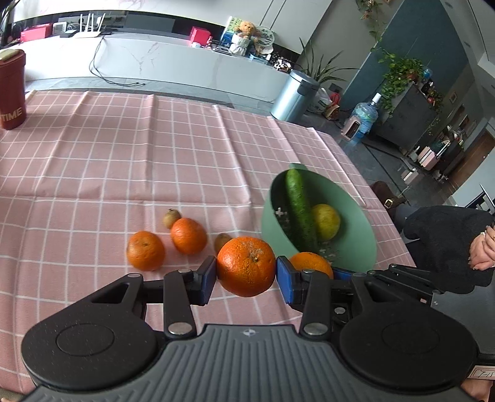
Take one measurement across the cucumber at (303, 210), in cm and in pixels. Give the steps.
Physical size ~ 3.1 cm
Edges: (291, 213), (311, 209)
Apparent size = sqrt((311 - 291)**2 + (213 - 209)**2) = 20 px
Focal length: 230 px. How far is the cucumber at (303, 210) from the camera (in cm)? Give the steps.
Depth = focal length * physical size / apparent size = 230 * 3.1 / 20 = 35.6 cm
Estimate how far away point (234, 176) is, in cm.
41.3
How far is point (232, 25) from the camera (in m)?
1.385
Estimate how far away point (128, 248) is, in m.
0.228
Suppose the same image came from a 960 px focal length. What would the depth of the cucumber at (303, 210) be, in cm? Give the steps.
Depth = focal length * physical size / apparent size = 960 * 3.1 / 20 = 148.8 cm
